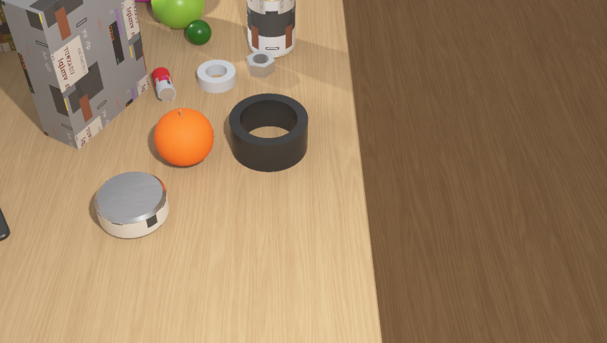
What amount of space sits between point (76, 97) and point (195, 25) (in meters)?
0.26

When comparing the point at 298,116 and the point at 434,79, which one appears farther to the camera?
the point at 434,79

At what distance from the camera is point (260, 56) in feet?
3.45

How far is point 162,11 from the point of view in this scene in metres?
1.08

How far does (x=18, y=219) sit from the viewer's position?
83.6cm

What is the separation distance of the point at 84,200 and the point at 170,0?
375mm

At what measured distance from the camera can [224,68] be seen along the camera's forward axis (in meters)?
1.03

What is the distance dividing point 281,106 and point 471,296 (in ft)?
2.76

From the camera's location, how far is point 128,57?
94.7cm

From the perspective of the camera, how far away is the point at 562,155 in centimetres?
189.6

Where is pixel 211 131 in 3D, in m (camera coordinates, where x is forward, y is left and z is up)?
(0.884, 0.118, 0.052)

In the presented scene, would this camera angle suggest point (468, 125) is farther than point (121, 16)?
Yes

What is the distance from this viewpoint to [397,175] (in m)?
1.83

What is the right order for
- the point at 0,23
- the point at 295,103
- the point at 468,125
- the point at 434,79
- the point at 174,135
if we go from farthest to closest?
1. the point at 434,79
2. the point at 468,125
3. the point at 0,23
4. the point at 295,103
5. the point at 174,135

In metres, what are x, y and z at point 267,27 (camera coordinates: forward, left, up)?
(1.029, 0.054, 0.216)

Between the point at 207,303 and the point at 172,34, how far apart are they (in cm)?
52.4

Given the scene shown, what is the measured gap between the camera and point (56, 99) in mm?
868
